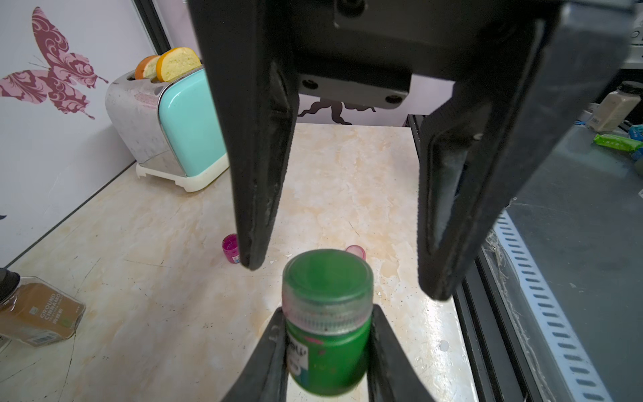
**Question:** If I'm looking through this camera, how far away is the paint jar at pixel (330,362)? Measure in centimeters. A rough figure will do.
**Answer:** 7

**Question:** Which is the more distant of pixel (441,348) and the tabletop at pixel (156,243)?
**Answer:** tabletop at pixel (156,243)

**Question:** Of the two, pixel (535,101) and pixel (83,57), which is closest to the camera?
**Answer:** pixel (535,101)

**Question:** I want to know how far pixel (465,323) is from the camera. Measure in centimeters. A rough figure will do.
**Answer:** 29

